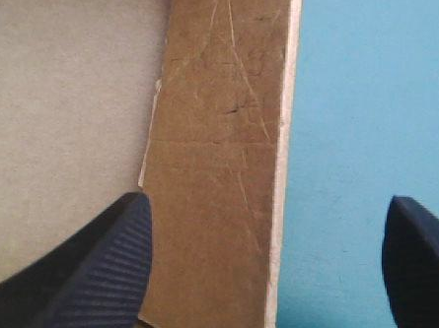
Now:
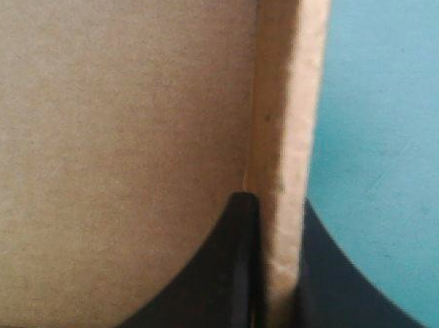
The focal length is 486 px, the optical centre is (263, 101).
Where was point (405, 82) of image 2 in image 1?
[366, 139]
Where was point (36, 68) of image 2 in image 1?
[146, 114]
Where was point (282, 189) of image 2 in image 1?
moved
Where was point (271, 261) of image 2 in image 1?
moved
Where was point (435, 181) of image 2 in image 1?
[385, 203]
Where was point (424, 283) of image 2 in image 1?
[380, 273]
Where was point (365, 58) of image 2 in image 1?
[342, 123]
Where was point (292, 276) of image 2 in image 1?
moved
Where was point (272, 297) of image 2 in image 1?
moved
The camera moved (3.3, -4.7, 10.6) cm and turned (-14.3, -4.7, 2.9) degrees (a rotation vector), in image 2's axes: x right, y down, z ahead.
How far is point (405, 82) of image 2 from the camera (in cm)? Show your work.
Same point in image 1: (366, 139)
Lens distortion: small
With the camera's turn undone = (366, 139) rotated by (14.3, 4.7, -2.9) degrees = (409, 10)
Shift in y = 10 - 82 = -72 px
Pixels from centre = 10 - 101 = -91 px
Depth = (focal length * move down - pixels from centre * move ahead) / shift = (486 * (-4.7) - (-91) * 10.6) / (-72) = (-2284.2 - (-964.6)) / (-72) = -1319.6 / (-72) = 18.3 cm
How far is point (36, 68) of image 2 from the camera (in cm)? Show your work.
Same point in image 1: (146, 114)
Lens distortion: small
With the camera's turn undone = (146, 114) rotated by (14.3, 4.7, -2.9) degrees = (183, -3)
Shift in x = 183 - 36 = 147 px
Pixels from centre = 183 - 263 = -80 px
Depth = (focal length * move right - pixels from centre * move ahead) / shift = (486 * 3.3 - (-80) * 10.6) / 147 = (1603.8 - (-848)) / 147 = 2451.8 / 147 = 16.7 cm
